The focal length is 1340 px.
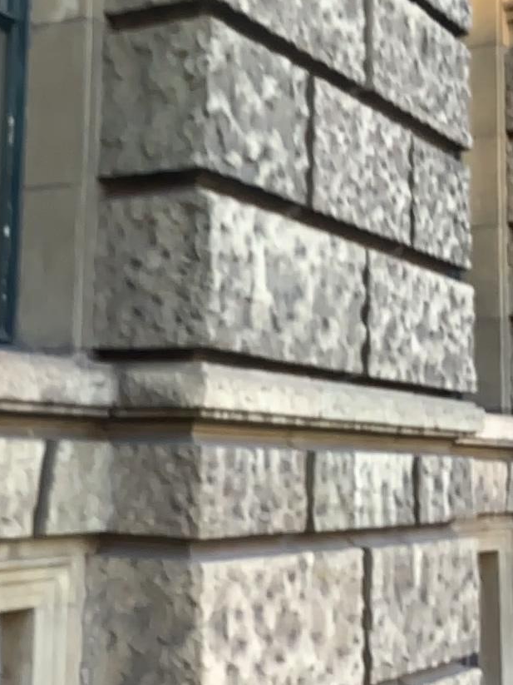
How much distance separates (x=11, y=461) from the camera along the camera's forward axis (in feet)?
11.1

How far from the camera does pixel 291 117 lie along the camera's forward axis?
419cm

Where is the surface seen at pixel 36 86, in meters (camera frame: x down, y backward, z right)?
(-0.76, -3.90, -0.65)

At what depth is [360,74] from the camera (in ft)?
15.3

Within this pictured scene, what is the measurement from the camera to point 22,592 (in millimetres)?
3469

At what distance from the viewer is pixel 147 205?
3707 millimetres

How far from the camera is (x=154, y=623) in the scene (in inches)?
144

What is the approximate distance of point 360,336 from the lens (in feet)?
14.9

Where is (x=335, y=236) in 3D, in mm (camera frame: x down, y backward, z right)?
(-348, -4415, 258)

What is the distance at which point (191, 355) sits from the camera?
376 centimetres

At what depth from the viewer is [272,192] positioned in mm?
4055
